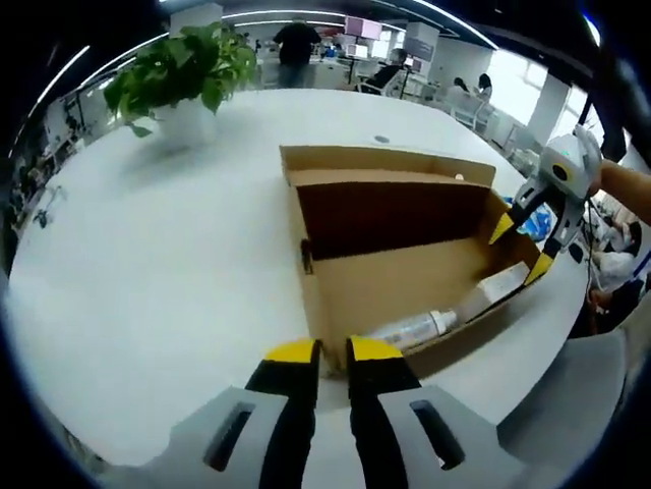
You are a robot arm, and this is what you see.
Operator: Camera-wise, the surface at x=335, y=211 or the surface at x=250, y=97, which is closer?
Robot: The surface at x=335, y=211, by the look of it.
Operator: Depth comparison between the surface at x=300, y=290 and the surface at x=498, y=260: which is farther?
Robot: The surface at x=498, y=260 is the farther one.
Operator: How far into the scene is the surface at x=206, y=380, counting from the camera?
Robot: About 14.4 centimetres from the camera.
